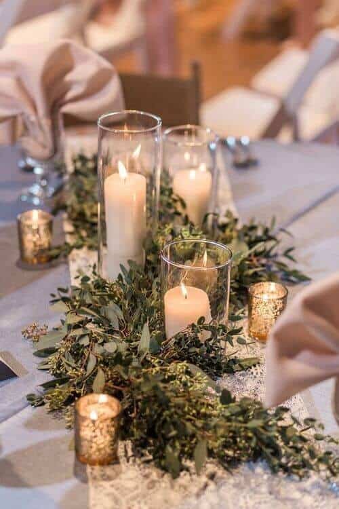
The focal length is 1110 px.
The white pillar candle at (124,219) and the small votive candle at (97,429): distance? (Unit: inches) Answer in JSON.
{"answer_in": 16.5}

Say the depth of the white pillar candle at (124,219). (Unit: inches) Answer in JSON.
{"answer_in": 64.6}

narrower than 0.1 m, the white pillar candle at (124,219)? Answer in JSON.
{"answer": true}

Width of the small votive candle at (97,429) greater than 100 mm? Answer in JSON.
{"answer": false}

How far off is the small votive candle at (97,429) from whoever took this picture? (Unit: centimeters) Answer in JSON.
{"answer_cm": 131.1}

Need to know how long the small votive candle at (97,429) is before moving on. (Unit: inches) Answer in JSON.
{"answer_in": 3.3}

